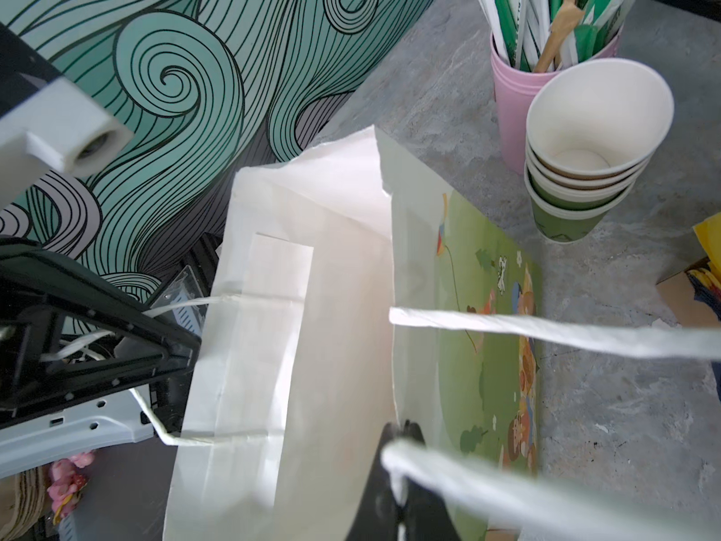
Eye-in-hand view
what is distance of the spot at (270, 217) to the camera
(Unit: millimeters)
200 millimeters
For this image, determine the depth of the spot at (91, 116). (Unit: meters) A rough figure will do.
0.14 meters
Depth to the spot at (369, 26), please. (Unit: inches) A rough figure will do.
22 inches
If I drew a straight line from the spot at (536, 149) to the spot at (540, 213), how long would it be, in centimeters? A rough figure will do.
9 centimeters
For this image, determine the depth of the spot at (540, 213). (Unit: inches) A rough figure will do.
11 inches
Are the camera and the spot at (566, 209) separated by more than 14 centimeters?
Yep
